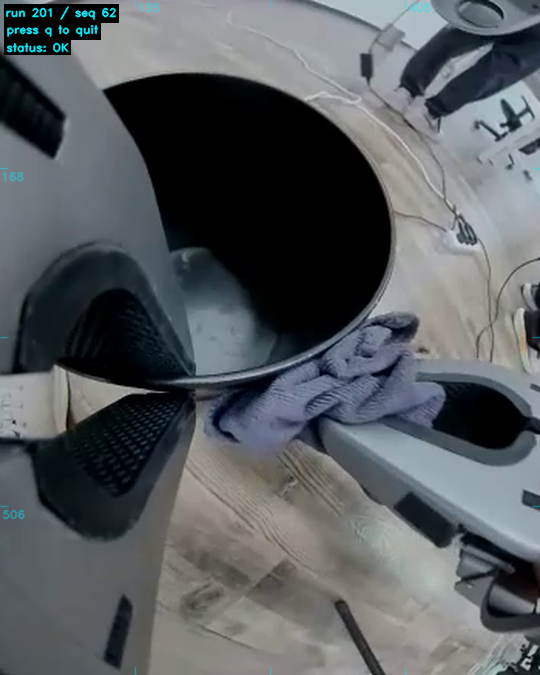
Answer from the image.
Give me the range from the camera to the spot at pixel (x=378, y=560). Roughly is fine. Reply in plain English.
297 mm.

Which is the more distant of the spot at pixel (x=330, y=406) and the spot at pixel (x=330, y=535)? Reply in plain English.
The spot at pixel (x=330, y=535) sits farther back.

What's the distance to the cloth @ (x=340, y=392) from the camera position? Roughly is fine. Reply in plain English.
Looks like 83 mm.

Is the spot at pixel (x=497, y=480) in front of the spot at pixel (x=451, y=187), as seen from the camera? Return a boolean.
True

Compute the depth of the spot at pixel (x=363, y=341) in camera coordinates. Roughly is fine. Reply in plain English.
Its depth is about 90 mm.

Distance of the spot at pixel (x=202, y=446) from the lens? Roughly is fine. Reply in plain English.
Somewhere near 297 mm.

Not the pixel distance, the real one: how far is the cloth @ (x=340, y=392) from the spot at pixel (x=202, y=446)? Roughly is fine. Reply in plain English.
Just about 277 mm.

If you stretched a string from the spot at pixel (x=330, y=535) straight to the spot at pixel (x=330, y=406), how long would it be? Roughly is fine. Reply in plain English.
Approximately 380 mm.

